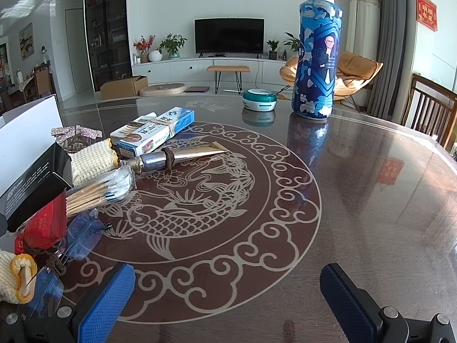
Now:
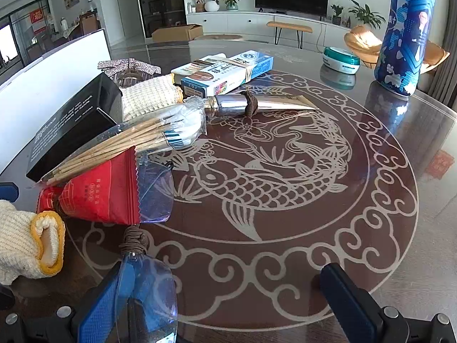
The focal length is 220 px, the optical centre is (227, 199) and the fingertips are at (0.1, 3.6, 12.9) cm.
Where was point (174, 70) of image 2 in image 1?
[112, 133]
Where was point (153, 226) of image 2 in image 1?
[100, 258]
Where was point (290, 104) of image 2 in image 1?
[202, 152]
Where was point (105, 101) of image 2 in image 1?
[58, 167]
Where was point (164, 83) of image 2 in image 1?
[102, 148]
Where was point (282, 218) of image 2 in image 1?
[191, 241]
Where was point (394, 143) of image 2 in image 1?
[300, 165]
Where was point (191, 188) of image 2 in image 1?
[125, 228]
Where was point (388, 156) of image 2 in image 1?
[291, 177]
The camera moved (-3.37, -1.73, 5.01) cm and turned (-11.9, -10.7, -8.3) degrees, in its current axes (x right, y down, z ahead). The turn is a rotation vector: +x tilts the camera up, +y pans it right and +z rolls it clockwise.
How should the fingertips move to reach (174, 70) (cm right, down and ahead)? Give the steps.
Same point in image 1: (112, 133)
Lens distortion: too large to triangulate
Estimated depth ≈ 26.0 cm
Right of the camera ≈ -7.3 cm
Down from the camera ≈ -17.8 cm
From the fingertips = (right, down, depth) − fingertips = (-7.3, -17.8, 26.0) − (0.1, 3.6, 12.9) = (-7.4, -21.4, 13.1) cm
Between the fingers? no
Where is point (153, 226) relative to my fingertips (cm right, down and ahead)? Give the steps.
Same point in image 1: (100, 258)
Lens distortion: too large to triangulate
Estimated depth ≈ 13.7 cm
Right of the camera ≈ -4.8 cm
Down from the camera ≈ 1.8 cm
From the fingertips = (right, down, depth) − fingertips = (-4.8, 1.8, 13.7) − (0.1, 3.6, 12.9) = (-4.9, -1.8, 0.8) cm
Between the fingers? maybe
